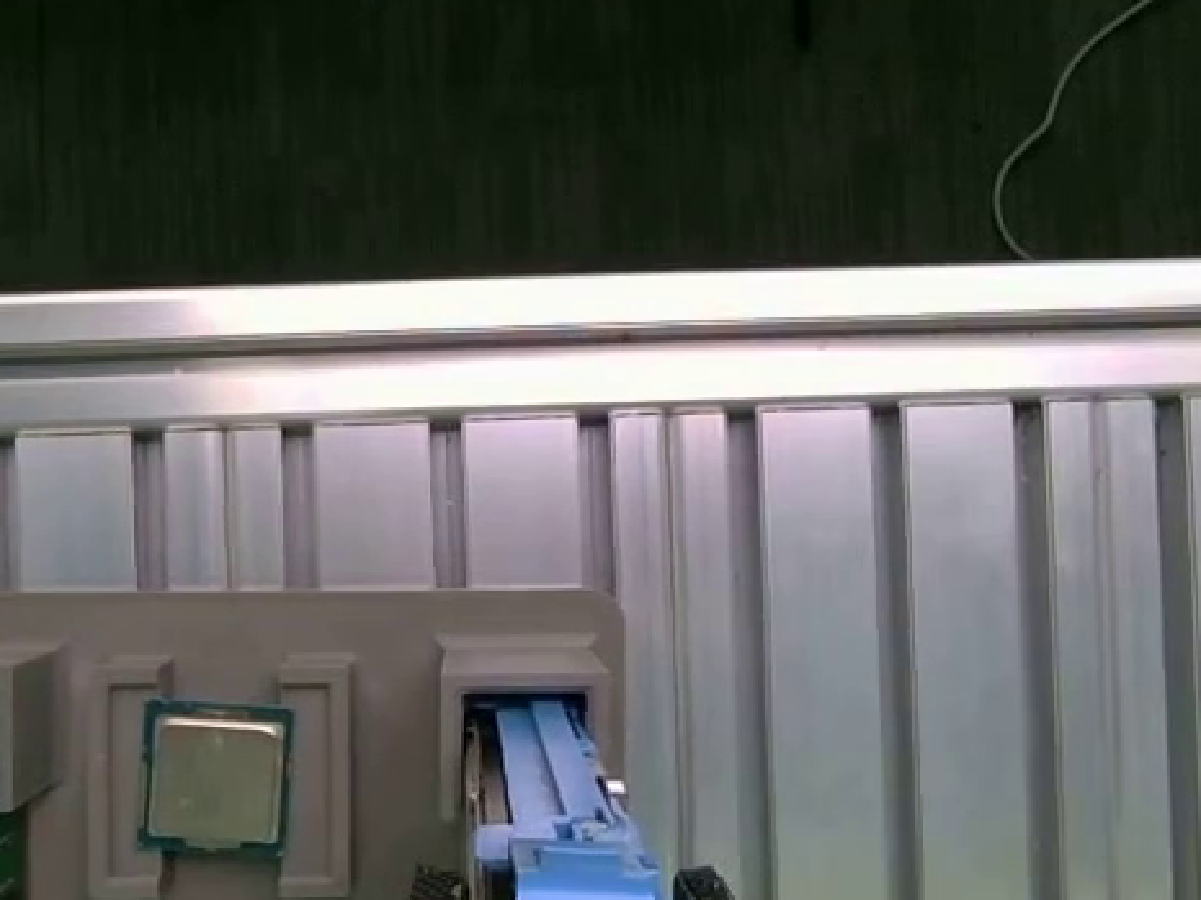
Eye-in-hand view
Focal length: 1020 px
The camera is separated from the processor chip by 24.9 centimeters.
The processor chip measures 3.5 centimeters across.
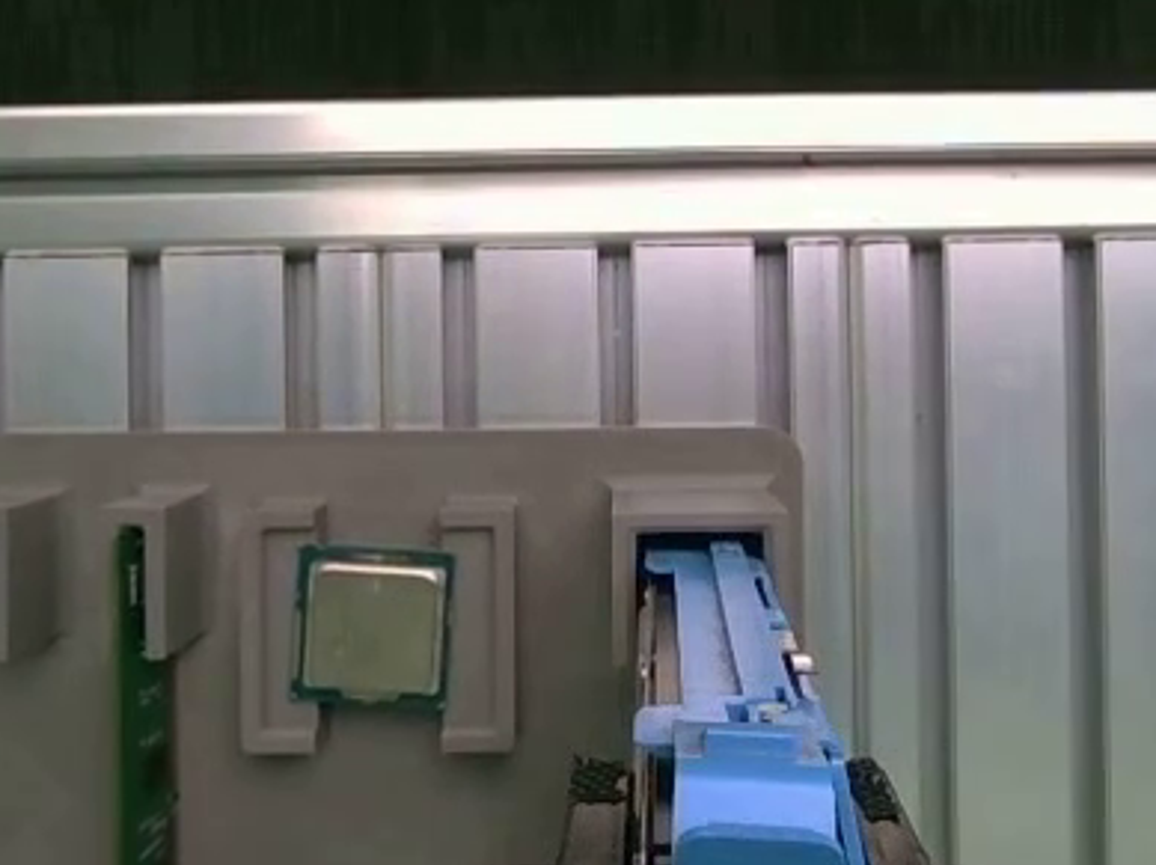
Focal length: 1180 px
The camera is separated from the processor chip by 27.4 centimeters.
